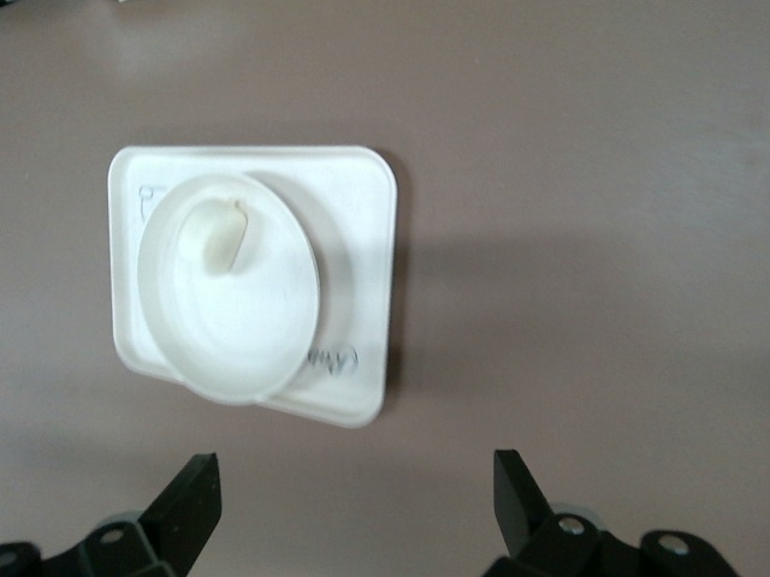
[request] Which horizontal way, in image terms, does the bun at <219, 235> need to be moved to align with the gripper?
[reply] right
[request] To get the tray at <355, 216> over to the bun at <219, 235>, would it have to go right or left in the image?
[reply] left
[request] Going sideways, which direction moves the gripper away from the plate at <242, 326>: right or left?
[reply] right
[request] Toward the plate at <242, 326>, does the tray at <355, 216> need to move up or down in the image?
[reply] down
[request] In the direction the gripper is pointing, would moving 8.6 cm leave the fingertips short of the tray at <355, 216>? (Y/N)
[reply] Y
[request] Gripper should back off from the bun at <219, 235>. Down or up in the image?
[reply] down
